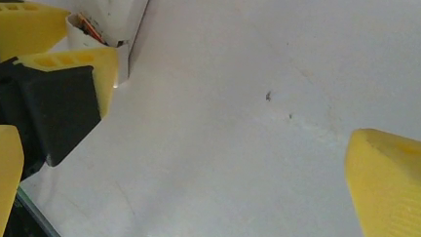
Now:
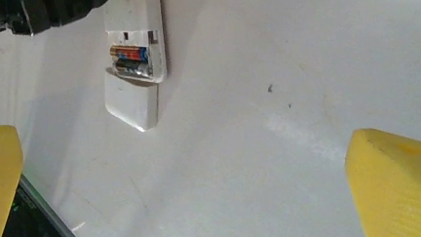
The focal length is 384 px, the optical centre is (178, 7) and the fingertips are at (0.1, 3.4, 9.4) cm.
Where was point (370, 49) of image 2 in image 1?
[387, 57]
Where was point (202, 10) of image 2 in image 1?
[189, 9]
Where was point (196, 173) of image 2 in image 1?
[186, 182]
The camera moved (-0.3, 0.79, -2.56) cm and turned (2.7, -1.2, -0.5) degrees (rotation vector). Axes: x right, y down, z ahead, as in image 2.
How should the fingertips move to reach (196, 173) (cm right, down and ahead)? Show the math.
In image 1: (186, 182)
Lens distortion: small
Without the rotation = (186, 182) rotated by (-2.7, 1.2, 0.5) degrees = (193, 205)
Shift in y = 205 − 173 = 32 px
Pixels from centre = 205 − 7 = 198 px
Depth = (focal length × move down − pixels from centre × move ahead) / shift = (384 × 0.79 − 198 × (-2.56)) / 32 = (303.36 − (-506.88)) / 32 = 810.24 / 32 = 25.3 cm
Right of the camera = (x − centre x) × depth / focal length = (196 − 178) × 25.3 / 384 = 1.2 cm
Down from the camera = (y − centre y) × depth / focal length = (173 − 7) × 25.3 / 384 = 10.9 cm
From the fingertips = (right, down, depth) − fingertips = (1.2, 10.9, 25.3) − (0.1, 3.4, 9.4) = (1.1, 7.5, 15.9) cm
Between the fingers? no
